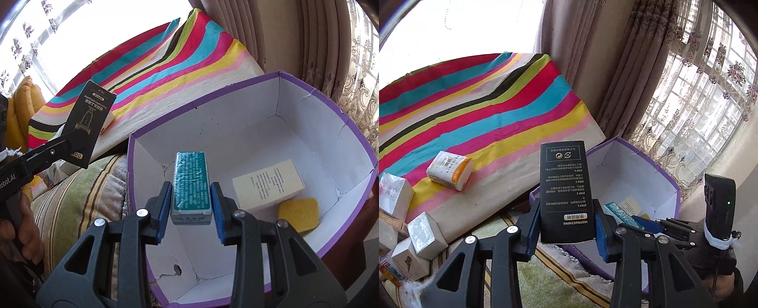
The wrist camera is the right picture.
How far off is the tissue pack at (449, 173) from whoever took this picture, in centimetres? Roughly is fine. 16
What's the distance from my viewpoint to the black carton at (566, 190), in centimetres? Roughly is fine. 11
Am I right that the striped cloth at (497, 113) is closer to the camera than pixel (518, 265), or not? no
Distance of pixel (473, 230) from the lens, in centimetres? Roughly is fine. 15
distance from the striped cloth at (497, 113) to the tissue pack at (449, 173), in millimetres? 228
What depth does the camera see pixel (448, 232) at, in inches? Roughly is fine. 5
